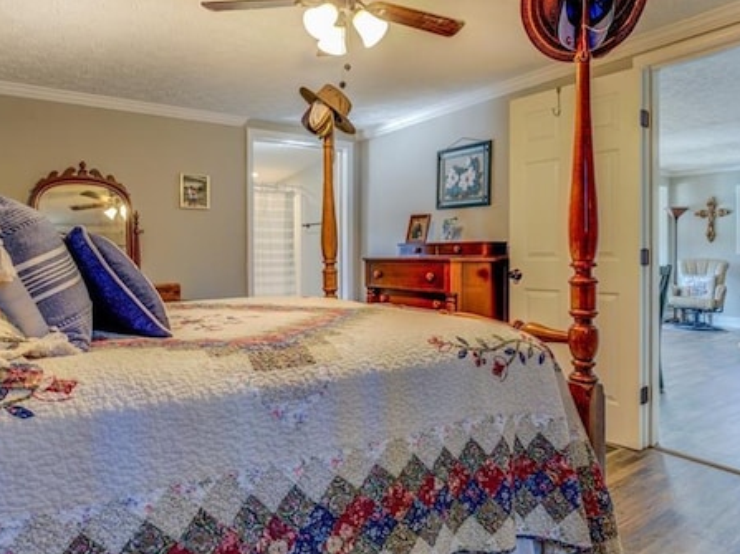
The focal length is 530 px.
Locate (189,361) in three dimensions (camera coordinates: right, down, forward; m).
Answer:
(-0.35, 0.16, 1.03)

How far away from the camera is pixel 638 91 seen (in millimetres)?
2801

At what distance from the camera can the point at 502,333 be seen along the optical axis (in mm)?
1447

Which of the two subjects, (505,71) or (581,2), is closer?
(581,2)

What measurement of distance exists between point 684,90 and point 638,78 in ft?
5.91

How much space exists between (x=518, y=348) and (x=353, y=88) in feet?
9.51

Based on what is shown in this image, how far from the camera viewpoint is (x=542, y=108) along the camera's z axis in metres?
3.25

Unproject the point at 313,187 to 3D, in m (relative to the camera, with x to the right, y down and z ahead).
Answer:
(-0.66, -1.05, 6.35)

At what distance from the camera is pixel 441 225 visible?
4237 mm

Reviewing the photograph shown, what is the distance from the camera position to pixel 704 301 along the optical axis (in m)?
7.51

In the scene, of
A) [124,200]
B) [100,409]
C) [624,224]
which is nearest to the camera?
[100,409]

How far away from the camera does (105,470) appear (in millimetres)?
856

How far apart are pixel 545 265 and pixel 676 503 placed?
58.3 inches

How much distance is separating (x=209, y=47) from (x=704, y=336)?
22.8ft

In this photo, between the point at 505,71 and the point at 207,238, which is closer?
the point at 505,71

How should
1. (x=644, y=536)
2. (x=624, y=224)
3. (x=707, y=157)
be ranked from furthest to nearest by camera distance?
(x=707, y=157), (x=624, y=224), (x=644, y=536)

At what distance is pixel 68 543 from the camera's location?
0.83 m

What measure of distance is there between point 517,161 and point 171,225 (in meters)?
2.71

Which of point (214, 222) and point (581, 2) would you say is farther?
point (214, 222)

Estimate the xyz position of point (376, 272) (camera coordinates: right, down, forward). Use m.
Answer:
(0.05, -0.03, 3.98)

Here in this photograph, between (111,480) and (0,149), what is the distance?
3715 millimetres

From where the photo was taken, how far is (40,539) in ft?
2.65

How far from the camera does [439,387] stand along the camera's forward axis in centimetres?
124
